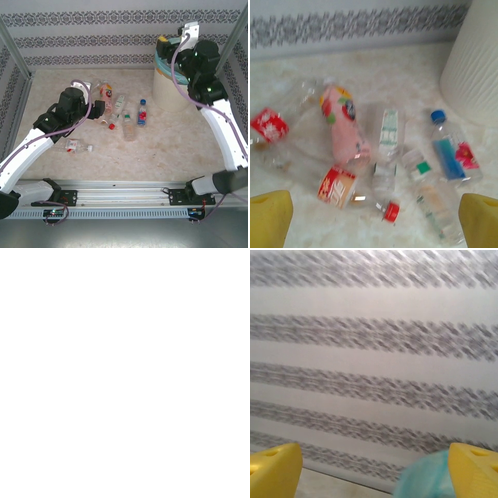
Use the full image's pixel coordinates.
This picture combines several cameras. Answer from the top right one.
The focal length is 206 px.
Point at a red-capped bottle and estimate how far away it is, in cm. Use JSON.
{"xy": [351, 191], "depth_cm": 31.8}
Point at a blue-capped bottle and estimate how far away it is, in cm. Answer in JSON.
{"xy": [453, 154], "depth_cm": 37.9}
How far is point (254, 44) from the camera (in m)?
0.487
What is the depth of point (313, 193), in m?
0.363
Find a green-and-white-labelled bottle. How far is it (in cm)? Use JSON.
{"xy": [389, 130], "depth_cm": 37.8}
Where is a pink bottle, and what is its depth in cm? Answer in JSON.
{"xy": [344, 130], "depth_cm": 36.5}
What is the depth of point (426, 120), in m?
0.475
